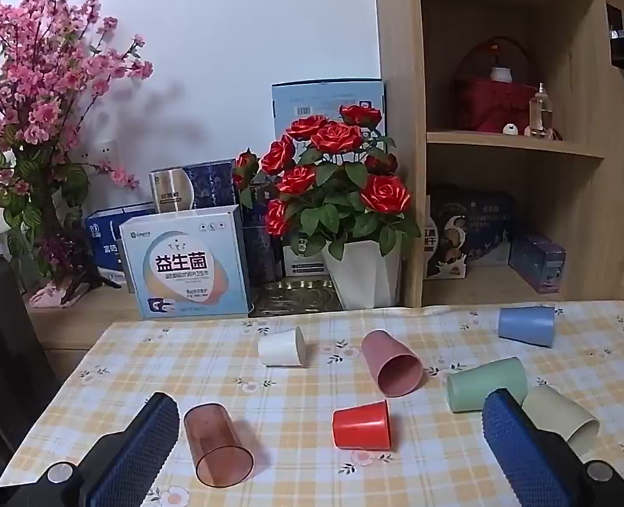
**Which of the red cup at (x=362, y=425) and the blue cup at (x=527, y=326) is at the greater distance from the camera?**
blue cup

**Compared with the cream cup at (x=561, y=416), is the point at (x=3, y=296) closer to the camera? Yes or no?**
no

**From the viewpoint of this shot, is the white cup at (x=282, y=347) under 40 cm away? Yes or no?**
no

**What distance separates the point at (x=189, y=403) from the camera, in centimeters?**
53.6

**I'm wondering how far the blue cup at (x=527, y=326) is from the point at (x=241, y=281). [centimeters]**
60.1

